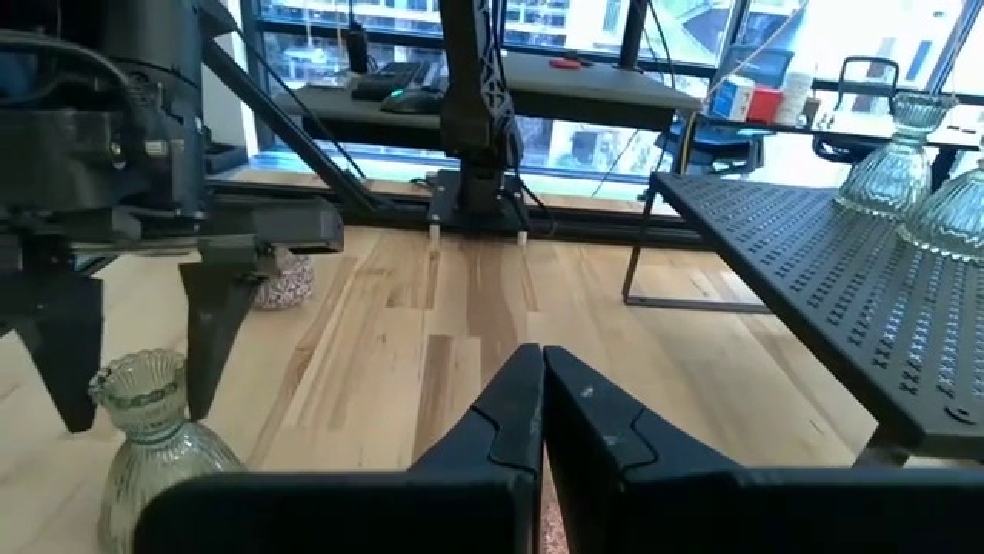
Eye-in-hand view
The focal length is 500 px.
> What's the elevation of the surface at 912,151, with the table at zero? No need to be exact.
About 19 centimeters
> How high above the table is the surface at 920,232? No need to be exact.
About 14 centimeters
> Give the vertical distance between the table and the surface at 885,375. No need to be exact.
About 14 centimeters
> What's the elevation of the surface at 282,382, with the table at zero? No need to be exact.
About 0 centimeters
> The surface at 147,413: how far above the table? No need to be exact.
About 8 centimeters
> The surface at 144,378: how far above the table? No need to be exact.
About 9 centimeters
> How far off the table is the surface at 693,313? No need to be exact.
About 0 centimeters
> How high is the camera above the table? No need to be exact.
About 25 centimeters
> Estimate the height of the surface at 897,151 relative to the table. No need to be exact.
About 19 centimeters
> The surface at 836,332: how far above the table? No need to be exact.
About 14 centimeters
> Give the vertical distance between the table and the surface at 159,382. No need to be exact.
About 9 centimeters
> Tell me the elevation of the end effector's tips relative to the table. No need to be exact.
About 18 centimeters
